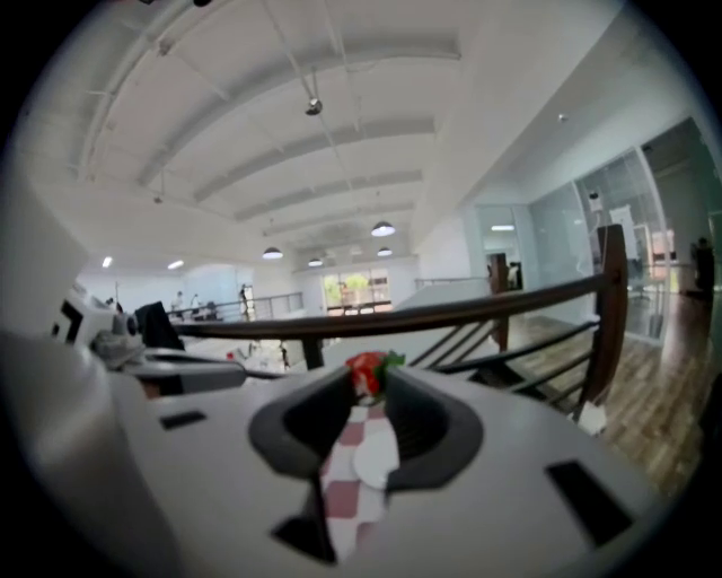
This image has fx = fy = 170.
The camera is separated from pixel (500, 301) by 0.47 metres.
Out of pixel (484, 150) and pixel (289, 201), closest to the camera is pixel (484, 150).
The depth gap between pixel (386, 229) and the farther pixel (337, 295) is 3.30 metres.
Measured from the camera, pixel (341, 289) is 7.20 metres away.
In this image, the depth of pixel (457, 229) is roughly 3.06 metres.
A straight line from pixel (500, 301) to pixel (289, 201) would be 5.29 metres long.
